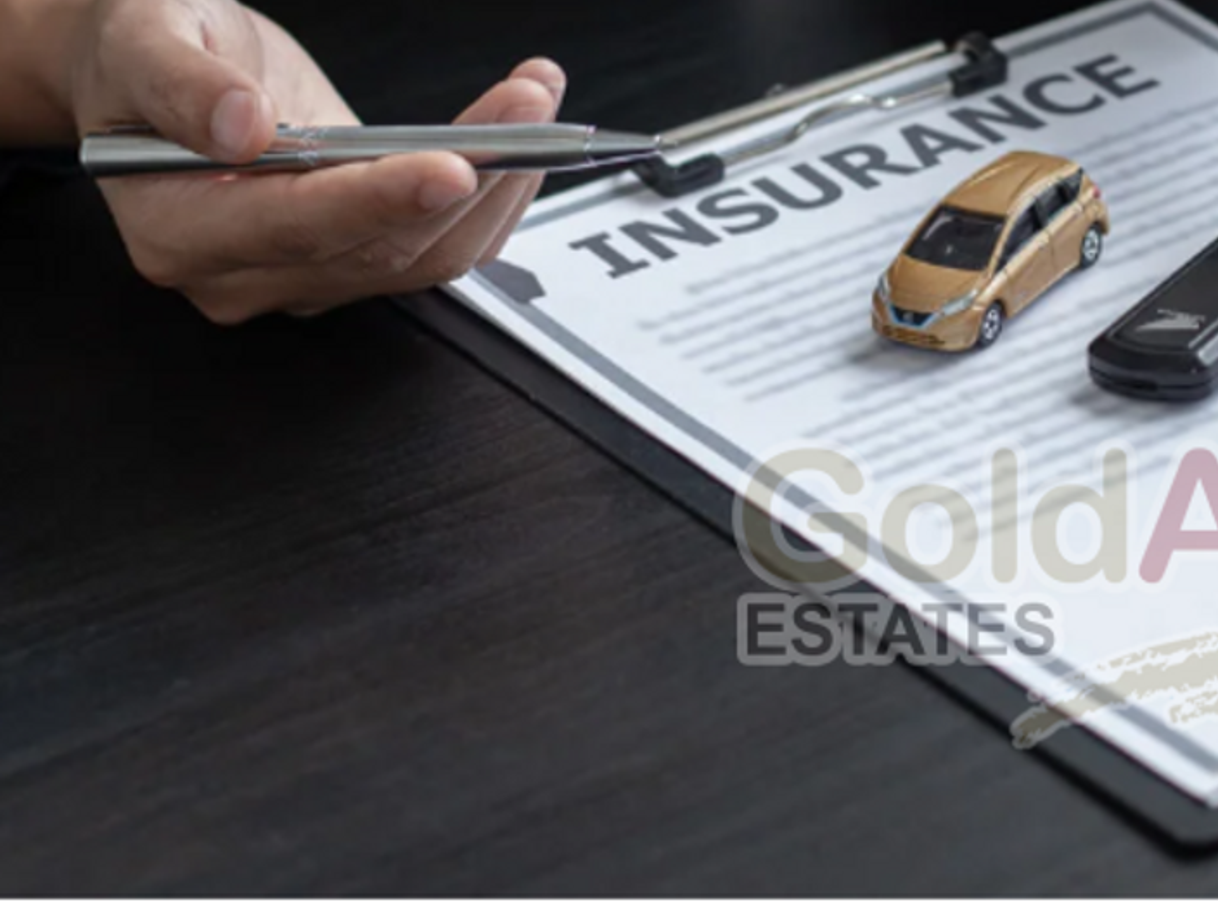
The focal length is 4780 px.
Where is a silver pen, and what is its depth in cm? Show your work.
Location: (376, 144)
Endpoints: (76, 156), (661, 144)
Size in the image = √((661 − 76)² + (156 − 144)²) = 585 px
True size ≈ 13.7 cm
Depth = focal length × true size ÷ size in the image = 4780 × 13.7 ÷ 585 = 111.9 cm
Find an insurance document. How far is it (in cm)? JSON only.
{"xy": [1073, 483], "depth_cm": 102.9}
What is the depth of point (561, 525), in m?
1.04
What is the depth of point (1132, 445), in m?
1.04
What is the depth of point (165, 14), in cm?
115.4
